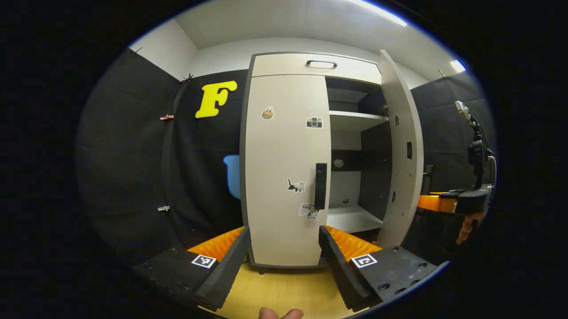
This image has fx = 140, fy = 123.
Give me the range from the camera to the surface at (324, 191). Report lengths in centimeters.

36.9 cm

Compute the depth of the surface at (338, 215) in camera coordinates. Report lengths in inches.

22.6 in

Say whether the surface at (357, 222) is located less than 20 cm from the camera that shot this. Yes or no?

no

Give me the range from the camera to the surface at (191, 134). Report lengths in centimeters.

79.9 cm

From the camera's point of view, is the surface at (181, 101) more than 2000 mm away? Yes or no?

no

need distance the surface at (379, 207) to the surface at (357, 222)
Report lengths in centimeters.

11.5 cm

